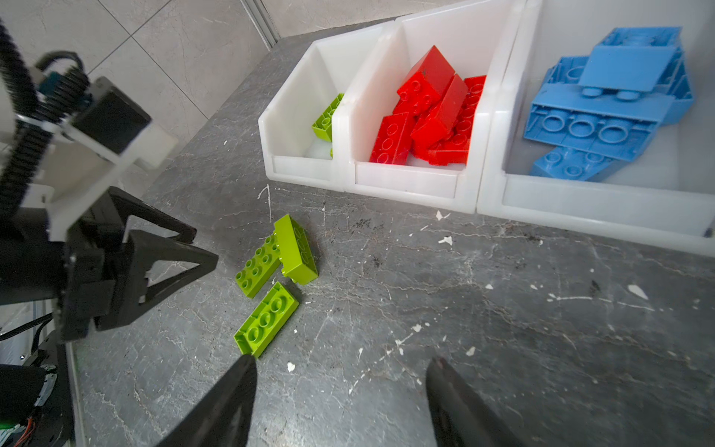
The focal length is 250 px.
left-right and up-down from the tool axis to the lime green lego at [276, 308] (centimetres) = 6.1 to the left / 9.0 down
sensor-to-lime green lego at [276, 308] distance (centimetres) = 24.2
